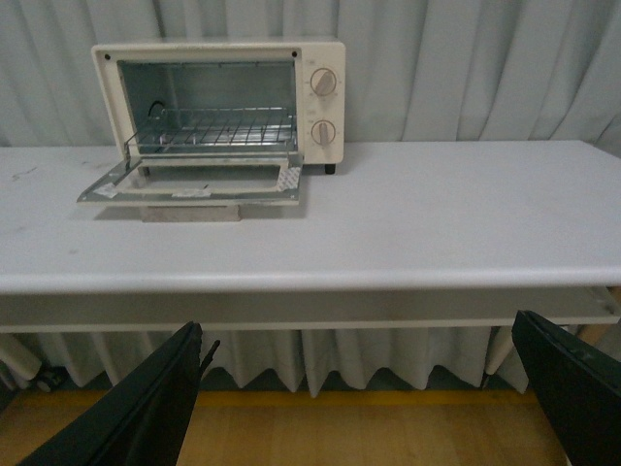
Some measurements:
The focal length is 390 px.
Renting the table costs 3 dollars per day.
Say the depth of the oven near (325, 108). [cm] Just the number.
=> 59
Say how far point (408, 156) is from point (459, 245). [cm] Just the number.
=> 30
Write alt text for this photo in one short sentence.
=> A cream toaster oven sits on a white table in front of pale curtains.
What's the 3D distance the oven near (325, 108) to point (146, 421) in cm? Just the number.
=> 56
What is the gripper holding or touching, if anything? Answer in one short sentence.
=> The gripper is not holding or touching anything.
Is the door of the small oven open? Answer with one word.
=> Yes
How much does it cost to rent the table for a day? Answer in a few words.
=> 3 dollars
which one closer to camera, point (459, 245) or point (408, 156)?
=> point (459, 245)
